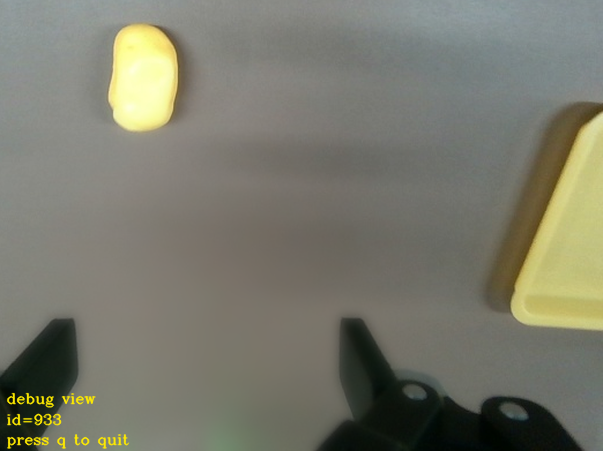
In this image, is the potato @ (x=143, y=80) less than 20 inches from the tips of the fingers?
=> yes
